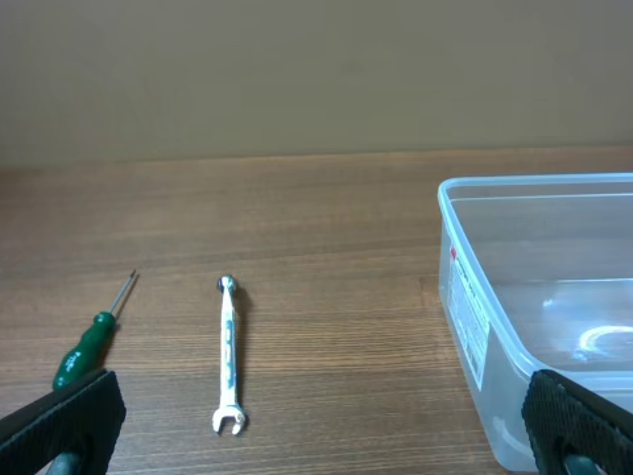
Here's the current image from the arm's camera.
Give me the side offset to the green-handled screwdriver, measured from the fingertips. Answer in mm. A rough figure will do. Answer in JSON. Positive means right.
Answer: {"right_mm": -171}
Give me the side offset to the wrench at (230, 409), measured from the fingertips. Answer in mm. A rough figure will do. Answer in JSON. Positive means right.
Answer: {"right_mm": -61}
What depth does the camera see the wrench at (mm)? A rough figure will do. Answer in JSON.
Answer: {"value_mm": 270}
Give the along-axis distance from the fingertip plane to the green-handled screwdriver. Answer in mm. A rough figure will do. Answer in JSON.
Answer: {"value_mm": 157}
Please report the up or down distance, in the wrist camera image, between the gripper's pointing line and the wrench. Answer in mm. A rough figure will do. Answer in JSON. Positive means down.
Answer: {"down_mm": 143}
